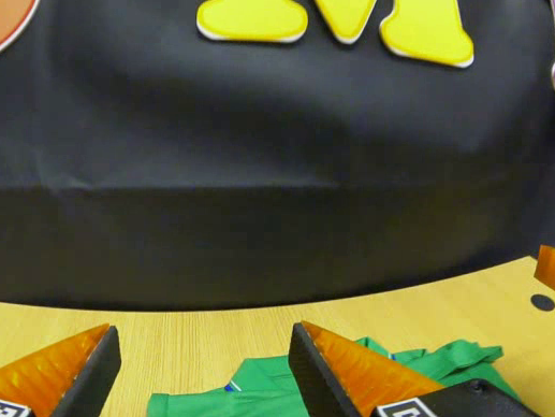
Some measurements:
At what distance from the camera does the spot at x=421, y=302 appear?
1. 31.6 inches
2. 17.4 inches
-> 2
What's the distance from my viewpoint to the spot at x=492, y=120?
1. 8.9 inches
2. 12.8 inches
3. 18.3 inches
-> 3
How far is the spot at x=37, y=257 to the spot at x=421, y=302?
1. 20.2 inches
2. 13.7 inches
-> 1
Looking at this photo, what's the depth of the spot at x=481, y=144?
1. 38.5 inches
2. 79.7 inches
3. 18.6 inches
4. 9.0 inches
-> 3
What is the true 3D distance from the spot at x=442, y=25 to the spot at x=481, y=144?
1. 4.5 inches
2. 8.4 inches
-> 2
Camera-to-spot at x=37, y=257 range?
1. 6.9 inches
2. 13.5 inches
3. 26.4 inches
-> 2
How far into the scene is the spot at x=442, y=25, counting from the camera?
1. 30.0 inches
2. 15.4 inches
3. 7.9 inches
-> 2
